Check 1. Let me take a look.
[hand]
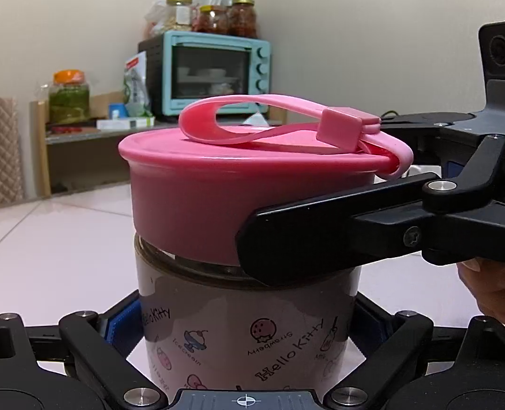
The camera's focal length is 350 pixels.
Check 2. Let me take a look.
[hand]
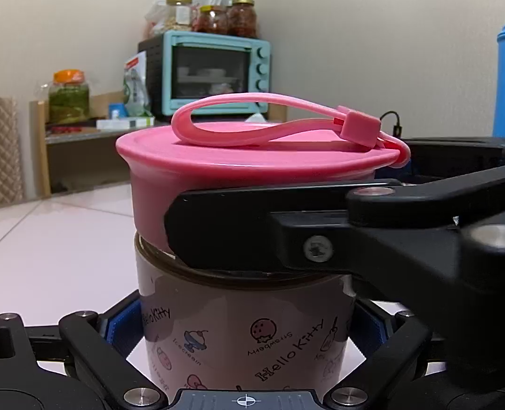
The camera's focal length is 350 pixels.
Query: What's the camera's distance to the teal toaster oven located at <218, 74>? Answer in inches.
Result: 47.5
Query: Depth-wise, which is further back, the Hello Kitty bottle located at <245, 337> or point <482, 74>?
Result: point <482, 74>
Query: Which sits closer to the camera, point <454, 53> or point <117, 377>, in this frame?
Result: point <117, 377>
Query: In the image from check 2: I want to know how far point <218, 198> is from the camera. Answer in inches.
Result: 2.8
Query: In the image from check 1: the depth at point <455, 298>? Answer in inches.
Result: 10.5
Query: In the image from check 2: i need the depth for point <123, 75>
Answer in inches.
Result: 46.5
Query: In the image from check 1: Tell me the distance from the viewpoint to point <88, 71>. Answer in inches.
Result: 43.0
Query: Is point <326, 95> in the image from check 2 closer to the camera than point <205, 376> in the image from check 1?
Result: No
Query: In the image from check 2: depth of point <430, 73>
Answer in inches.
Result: 33.4
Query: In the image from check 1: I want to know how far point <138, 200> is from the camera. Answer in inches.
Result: 3.6
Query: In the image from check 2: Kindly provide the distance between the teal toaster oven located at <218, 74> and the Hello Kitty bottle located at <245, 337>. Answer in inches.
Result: 48.6
